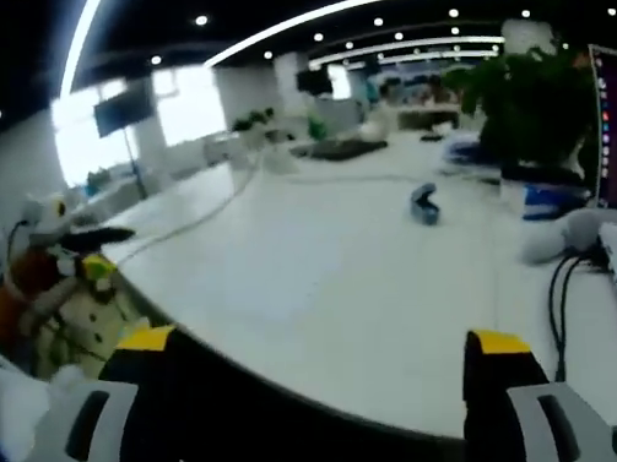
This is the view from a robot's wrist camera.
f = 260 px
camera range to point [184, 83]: 4079 mm
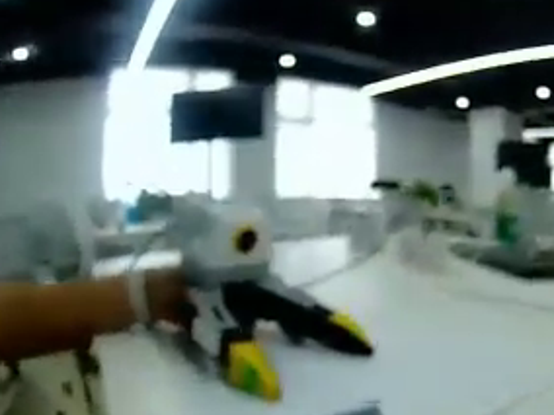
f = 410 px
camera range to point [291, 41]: 4393 mm
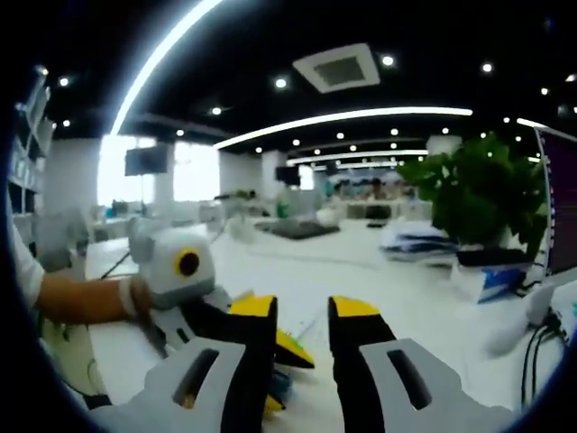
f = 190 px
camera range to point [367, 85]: 2395 mm
